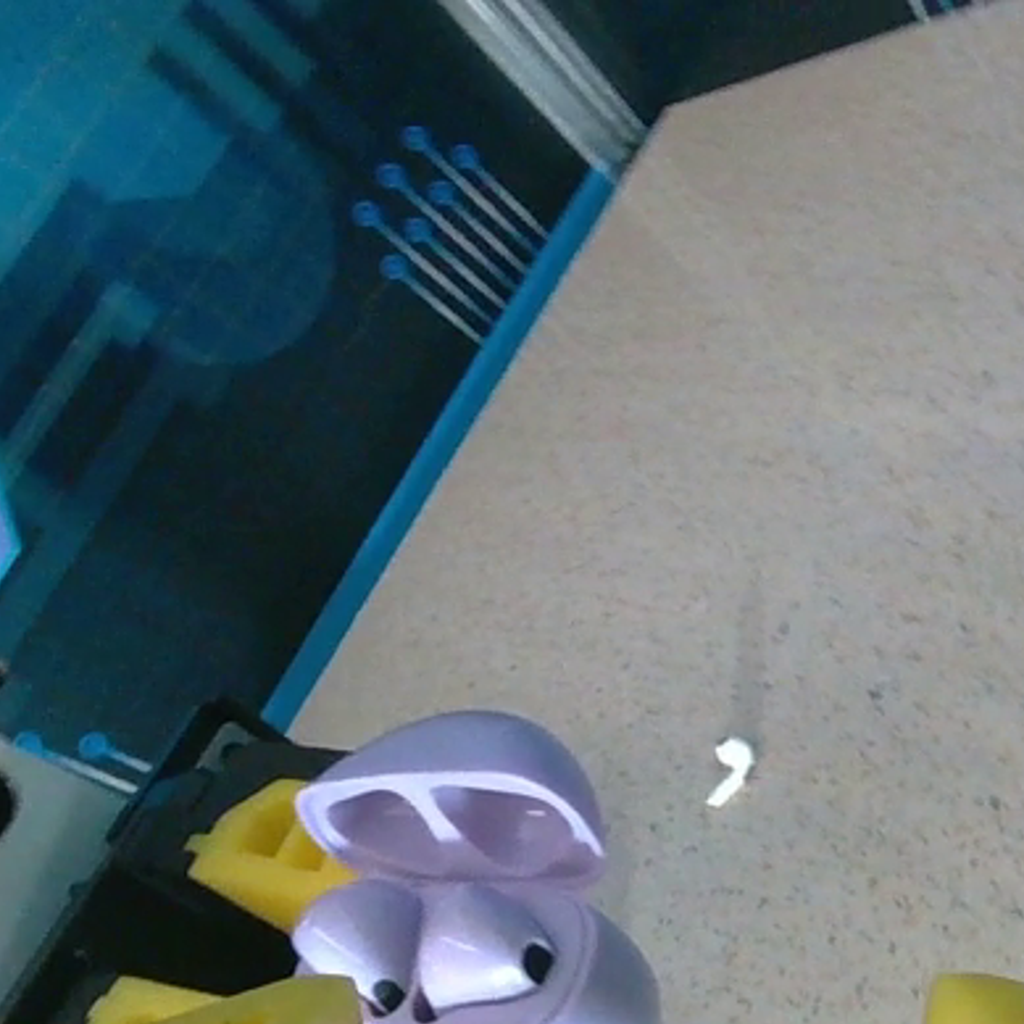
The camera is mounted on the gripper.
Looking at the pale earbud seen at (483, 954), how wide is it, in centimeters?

About 1.5 cm.

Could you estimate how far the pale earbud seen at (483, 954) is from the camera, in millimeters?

About 114 mm.

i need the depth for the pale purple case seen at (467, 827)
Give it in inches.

About 5.1 in.

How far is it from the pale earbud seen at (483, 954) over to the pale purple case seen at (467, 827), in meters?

About 0.019 m.

